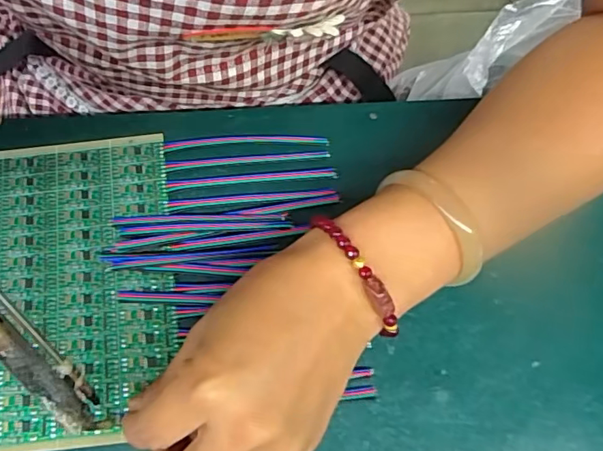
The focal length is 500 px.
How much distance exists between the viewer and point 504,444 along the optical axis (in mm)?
280

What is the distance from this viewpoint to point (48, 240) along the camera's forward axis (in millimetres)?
266

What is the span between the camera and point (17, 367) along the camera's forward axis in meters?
0.191

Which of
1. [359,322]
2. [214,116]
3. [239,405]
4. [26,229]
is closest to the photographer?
[239,405]

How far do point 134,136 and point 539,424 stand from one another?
0.861 ft

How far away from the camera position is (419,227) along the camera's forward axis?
23.9 cm

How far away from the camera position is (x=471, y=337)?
0.953ft

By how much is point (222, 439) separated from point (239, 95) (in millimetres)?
226

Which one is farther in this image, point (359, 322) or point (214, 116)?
point (214, 116)

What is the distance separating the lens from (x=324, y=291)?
0.733 ft

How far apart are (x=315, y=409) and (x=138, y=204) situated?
5.72 inches

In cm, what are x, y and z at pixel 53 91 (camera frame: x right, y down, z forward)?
(-21.0, -11.4, 38.5)

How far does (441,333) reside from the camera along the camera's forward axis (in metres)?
0.290

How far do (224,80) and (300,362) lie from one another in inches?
7.14

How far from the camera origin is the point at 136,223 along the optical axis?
276mm

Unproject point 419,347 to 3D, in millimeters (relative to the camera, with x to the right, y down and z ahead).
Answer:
(58, 62, 286)

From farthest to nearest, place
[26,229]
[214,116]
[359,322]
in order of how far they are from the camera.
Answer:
1. [214,116]
2. [26,229]
3. [359,322]

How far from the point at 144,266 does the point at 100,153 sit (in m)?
0.076

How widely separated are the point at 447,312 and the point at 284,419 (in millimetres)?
129

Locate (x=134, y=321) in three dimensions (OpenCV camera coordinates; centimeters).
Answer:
(-9.1, 5.2, 26.4)

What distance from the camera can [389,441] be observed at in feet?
0.891

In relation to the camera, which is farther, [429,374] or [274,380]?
[429,374]
